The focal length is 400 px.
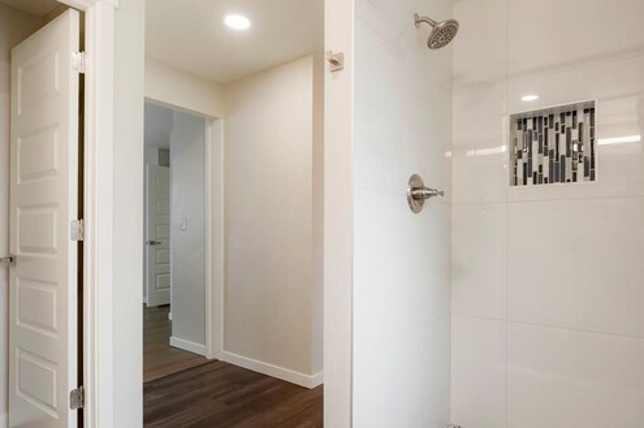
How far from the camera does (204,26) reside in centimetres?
255

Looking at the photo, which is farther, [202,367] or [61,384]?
[202,367]

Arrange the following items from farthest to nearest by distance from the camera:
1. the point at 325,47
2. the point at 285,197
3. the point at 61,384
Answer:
the point at 285,197
the point at 61,384
the point at 325,47

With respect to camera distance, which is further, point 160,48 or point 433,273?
point 160,48

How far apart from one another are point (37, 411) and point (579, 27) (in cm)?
312

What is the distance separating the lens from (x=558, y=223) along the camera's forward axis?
1781mm

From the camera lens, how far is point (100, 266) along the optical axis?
5.67ft

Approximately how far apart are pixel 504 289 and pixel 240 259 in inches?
82.2

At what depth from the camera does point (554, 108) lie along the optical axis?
1823mm

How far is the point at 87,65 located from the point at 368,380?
1.75m

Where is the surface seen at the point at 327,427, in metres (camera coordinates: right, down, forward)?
(0.02, 0.78, 1.40)

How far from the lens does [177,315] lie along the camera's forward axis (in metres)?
3.81

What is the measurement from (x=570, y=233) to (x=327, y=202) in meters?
1.17

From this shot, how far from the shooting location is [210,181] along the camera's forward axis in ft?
11.4

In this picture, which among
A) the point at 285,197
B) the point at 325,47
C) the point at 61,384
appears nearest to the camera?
the point at 325,47

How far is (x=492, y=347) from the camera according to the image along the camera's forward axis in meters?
1.95

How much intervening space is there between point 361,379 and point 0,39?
2621 millimetres

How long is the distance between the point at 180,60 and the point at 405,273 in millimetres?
2387

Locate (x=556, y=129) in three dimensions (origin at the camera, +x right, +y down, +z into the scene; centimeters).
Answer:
(112, -40, 185)

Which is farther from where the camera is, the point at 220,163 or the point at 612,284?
the point at 220,163

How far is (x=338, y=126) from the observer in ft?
4.69

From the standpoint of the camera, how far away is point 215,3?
7.53ft

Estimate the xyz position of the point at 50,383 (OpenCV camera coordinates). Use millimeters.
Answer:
(-1249, 784, 1864)
